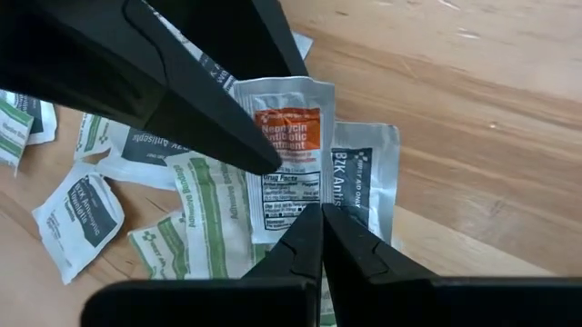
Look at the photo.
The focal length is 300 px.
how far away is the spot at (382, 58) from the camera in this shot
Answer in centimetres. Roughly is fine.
11 centimetres
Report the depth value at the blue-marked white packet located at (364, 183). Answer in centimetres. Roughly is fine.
10 centimetres
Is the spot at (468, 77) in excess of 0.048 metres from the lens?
yes
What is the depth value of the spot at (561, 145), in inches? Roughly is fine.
4 inches
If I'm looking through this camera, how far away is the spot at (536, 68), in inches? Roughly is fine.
4 inches
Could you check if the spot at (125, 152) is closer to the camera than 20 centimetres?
yes
